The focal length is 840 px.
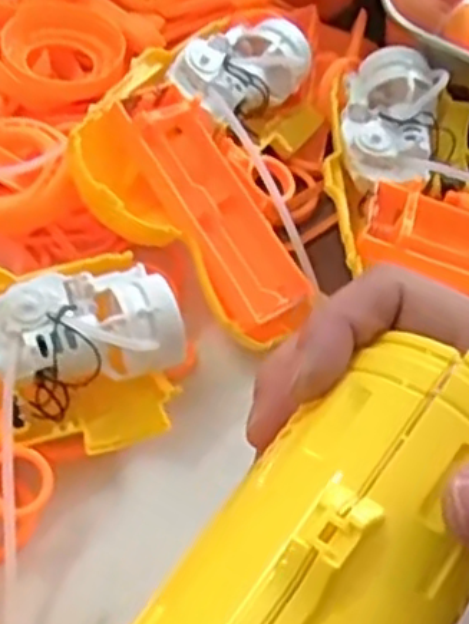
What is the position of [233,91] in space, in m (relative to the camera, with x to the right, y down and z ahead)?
(-0.001, -0.095, 0.367)

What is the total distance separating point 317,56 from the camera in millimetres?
423

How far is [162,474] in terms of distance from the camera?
31.5 cm

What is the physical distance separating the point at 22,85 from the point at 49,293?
129 millimetres

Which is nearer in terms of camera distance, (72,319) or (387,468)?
(387,468)

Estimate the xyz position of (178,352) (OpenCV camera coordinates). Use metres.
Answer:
(-0.020, 0.015, 0.304)

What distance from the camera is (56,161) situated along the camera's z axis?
34.6 centimetres

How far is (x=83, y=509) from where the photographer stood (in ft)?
0.996

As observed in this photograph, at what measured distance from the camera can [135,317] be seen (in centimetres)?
29.6

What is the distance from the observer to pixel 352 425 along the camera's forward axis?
0.194 meters

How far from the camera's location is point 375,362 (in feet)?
0.674

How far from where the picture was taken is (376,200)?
1.158 feet

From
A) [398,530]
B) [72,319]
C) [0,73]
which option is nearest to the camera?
[398,530]

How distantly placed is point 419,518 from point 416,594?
16 mm

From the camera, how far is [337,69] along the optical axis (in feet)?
1.286

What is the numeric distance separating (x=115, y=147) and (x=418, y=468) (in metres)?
0.215

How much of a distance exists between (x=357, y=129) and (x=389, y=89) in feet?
0.102

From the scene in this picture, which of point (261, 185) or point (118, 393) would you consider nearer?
point (118, 393)

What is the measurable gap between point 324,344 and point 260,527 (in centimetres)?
4.8

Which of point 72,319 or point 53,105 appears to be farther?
point 53,105

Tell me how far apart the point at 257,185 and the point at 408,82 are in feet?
0.271

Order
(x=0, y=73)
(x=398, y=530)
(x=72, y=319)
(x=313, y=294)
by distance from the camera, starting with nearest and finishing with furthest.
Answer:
1. (x=398, y=530)
2. (x=72, y=319)
3. (x=313, y=294)
4. (x=0, y=73)

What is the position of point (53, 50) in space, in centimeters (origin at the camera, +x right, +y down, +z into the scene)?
(-9.0, -13.0, 41.8)
